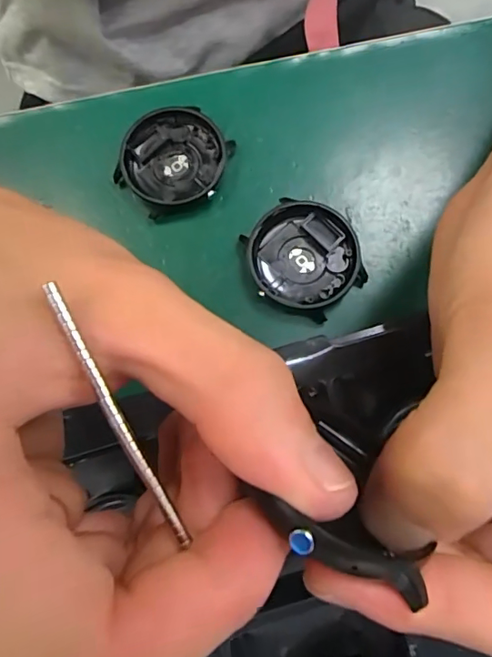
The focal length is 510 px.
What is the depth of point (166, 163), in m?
0.216
